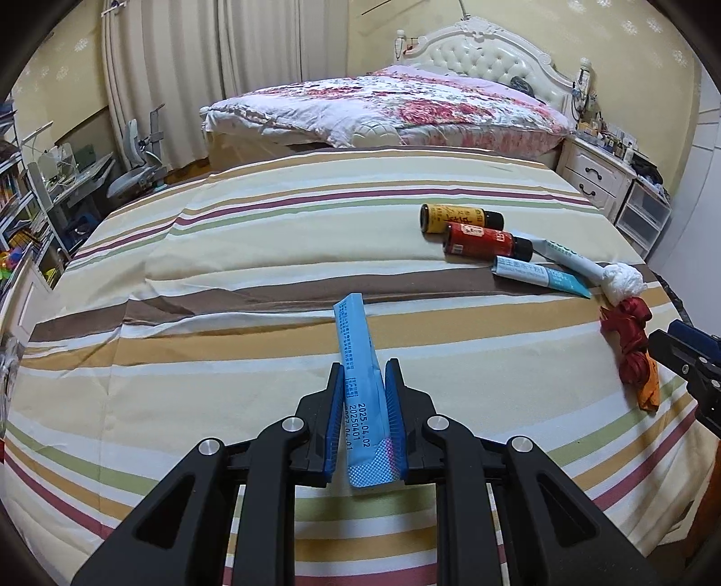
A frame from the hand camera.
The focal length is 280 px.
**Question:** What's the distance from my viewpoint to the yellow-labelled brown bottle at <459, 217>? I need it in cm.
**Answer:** 20.3 cm

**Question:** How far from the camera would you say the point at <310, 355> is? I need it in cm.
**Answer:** 14.8 cm

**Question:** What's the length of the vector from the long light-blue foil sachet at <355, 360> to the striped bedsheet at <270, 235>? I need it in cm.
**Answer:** 15.3 cm

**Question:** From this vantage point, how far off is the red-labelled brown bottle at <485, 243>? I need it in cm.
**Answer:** 18.5 cm

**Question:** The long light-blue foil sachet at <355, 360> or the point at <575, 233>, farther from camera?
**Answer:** the point at <575, 233>

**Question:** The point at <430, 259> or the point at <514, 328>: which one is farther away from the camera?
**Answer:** the point at <430, 259>

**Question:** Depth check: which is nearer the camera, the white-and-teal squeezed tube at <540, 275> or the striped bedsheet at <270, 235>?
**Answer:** the white-and-teal squeezed tube

